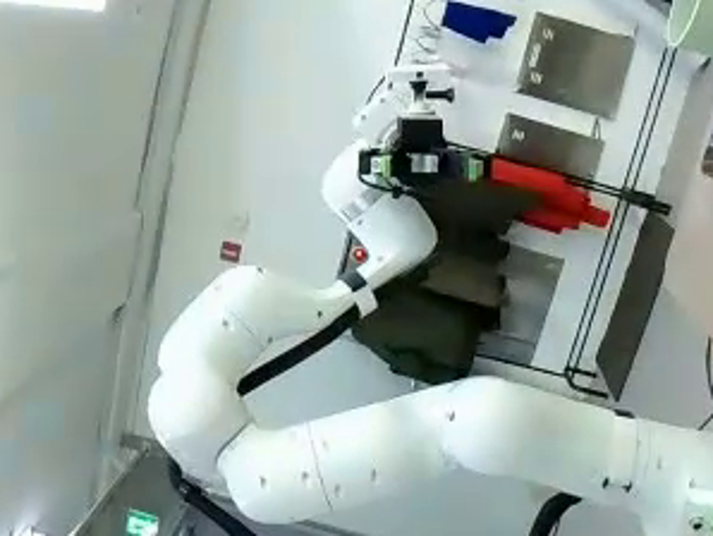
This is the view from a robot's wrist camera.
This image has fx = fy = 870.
Operator: For this image, determine the depth of point (111, 508).
Robot: 4.57 meters, roughly.
Operator: What distance is point (573, 111) from the camera at?
Robot: It's 4.18 meters away.
Operator: What's the camera's distance to point (108, 58)?
Robot: Close to 3.46 meters.
Operator: Which is closer to where the photo was taken from, point (601, 187) or point (8, 329)?
Robot: Point (8, 329) is closest.
